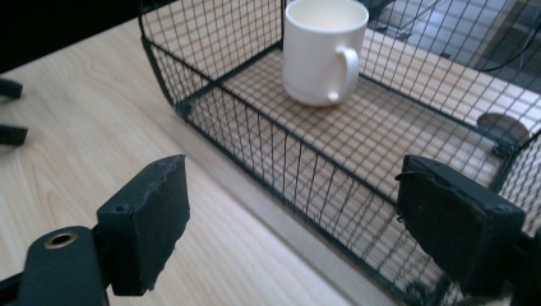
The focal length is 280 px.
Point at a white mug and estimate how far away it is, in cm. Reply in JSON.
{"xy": [322, 52], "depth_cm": 25.8}
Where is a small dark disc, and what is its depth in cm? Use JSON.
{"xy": [504, 128], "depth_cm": 30.0}
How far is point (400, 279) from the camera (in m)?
0.211
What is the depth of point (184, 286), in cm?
21.8
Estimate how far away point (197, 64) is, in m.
0.399
